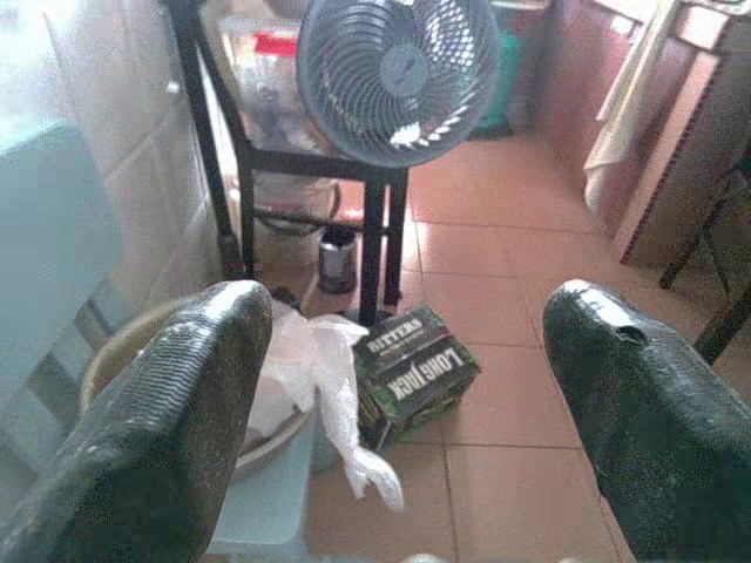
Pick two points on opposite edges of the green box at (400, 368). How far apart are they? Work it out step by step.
Real span ≈ 20.1 cm
Endpoints: (376, 327), (429, 417)
Span in the image = √((429 − 376)² + (417 − 327)²) = 104 px
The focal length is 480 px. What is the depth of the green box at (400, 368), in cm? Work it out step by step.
Depth = focal length × real span / span in the image = 480 × 20.1 / 104 = 92.8 cm
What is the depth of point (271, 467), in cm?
59.4
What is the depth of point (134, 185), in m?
0.76
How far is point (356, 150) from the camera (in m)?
0.61
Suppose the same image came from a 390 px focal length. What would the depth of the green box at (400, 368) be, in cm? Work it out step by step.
Depth = focal length × real span / span in the image = 390 × 20.1 / 104 = 75.4 cm
